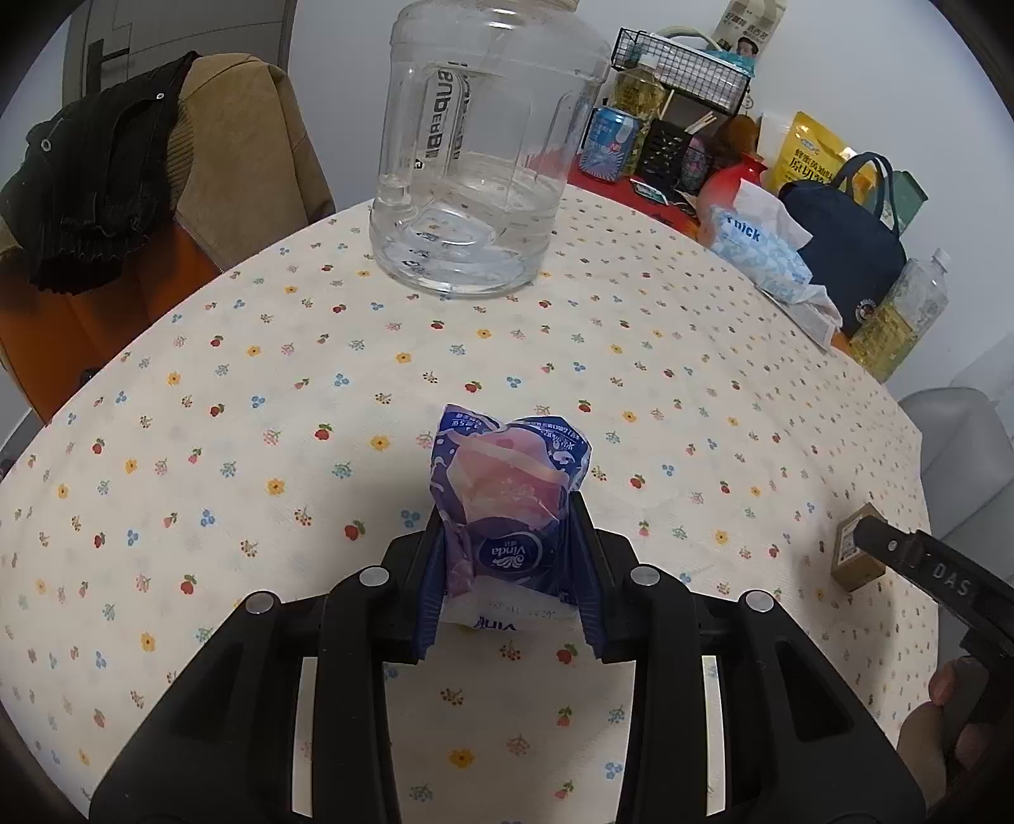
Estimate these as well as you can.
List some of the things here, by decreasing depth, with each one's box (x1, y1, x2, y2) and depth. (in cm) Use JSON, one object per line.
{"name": "black mesh pen holder", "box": [635, 119, 691, 197], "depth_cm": 54.4}
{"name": "cooking oil bottle", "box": [613, 54, 669, 176], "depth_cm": 44.6}
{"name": "blue drink can", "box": [579, 107, 641, 181], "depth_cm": 43.2}
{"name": "blue tissue pack", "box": [710, 206, 812, 303], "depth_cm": 35.6}
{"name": "clear plastic water jug", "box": [370, 0, 609, 295], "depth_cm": 14.5}
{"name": "blue tissue pack", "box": [430, 405, 591, 626], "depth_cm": 11.2}

